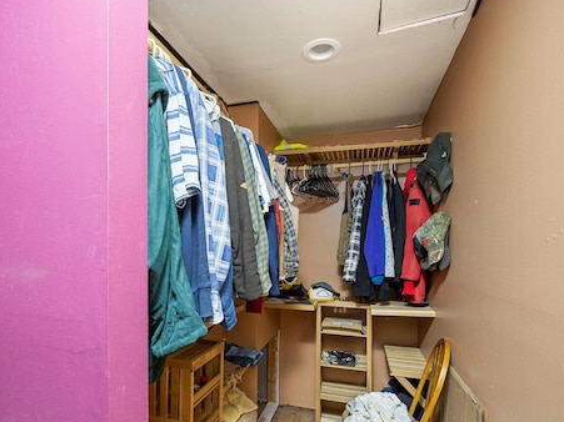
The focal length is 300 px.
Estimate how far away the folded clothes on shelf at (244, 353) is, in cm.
188.7
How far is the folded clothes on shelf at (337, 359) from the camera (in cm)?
228.9
